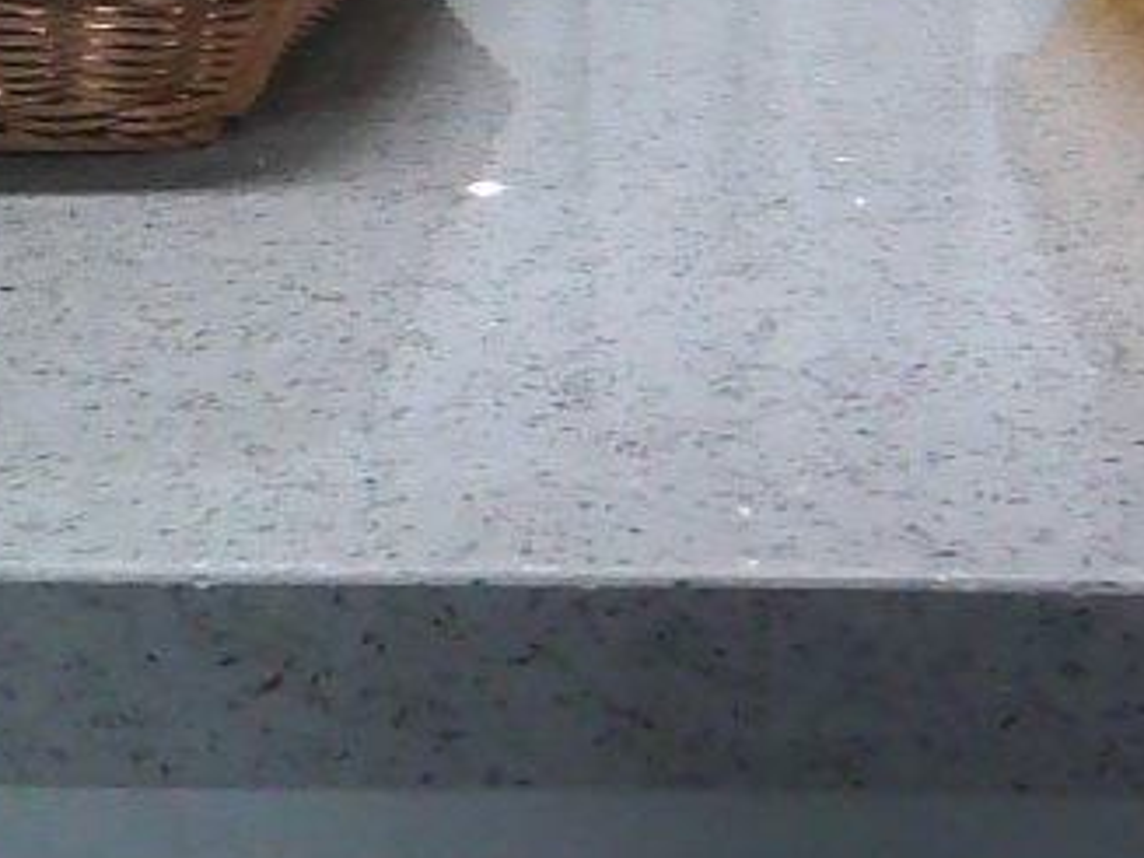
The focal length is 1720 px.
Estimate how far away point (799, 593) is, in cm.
25.2
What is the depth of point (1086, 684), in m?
0.26
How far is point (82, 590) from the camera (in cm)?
25.4
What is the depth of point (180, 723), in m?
0.26
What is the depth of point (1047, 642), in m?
0.25
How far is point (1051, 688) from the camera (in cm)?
25.5
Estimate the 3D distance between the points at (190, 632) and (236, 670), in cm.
0.9
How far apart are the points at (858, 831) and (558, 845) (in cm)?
5.1
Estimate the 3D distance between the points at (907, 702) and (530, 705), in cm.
5.7
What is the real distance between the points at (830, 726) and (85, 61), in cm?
24.4
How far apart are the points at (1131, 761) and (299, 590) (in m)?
0.13
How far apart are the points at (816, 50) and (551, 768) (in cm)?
64.1
